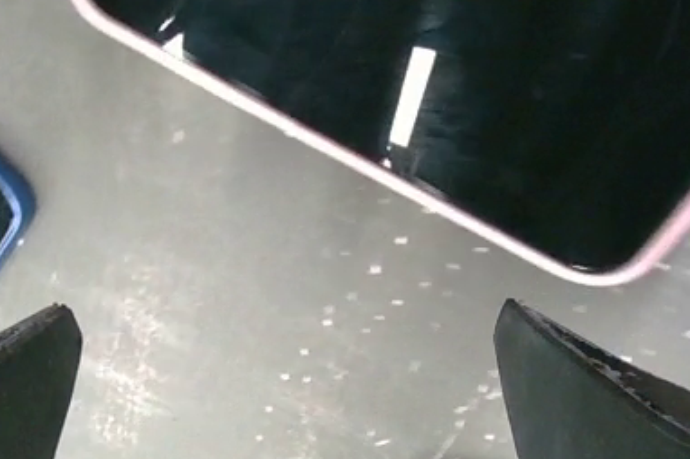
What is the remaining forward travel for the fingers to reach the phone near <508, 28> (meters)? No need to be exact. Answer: about 0.04 m
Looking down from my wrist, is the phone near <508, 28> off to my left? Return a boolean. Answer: false
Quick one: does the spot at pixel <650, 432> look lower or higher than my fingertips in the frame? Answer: lower
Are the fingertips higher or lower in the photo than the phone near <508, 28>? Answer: lower
